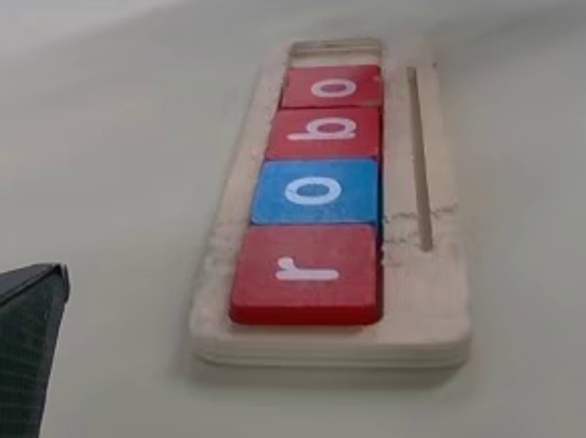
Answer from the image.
Do you know how wide the red block at column 302, row 275 is? No need to be exact.
32 mm
From the camera, how far is the red block at column 302, row 275? No need to be exact.
176 mm
